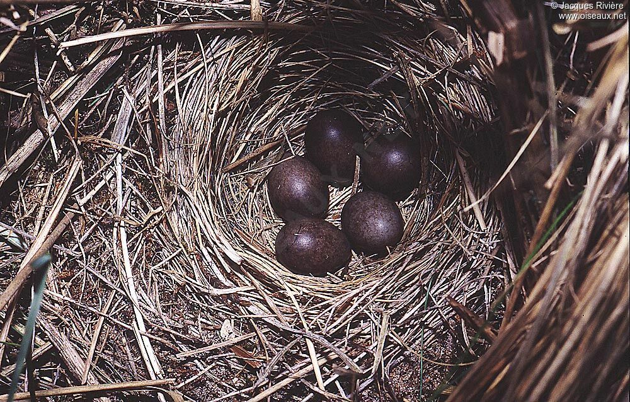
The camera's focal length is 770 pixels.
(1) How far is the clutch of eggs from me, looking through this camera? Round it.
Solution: 8 inches
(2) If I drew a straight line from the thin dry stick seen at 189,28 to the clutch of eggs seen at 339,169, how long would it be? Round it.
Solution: 2 inches
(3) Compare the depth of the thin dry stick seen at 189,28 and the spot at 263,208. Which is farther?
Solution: the spot at 263,208
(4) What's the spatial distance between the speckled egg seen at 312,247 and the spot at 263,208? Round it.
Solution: 1 inch
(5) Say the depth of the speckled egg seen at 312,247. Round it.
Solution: 8 inches
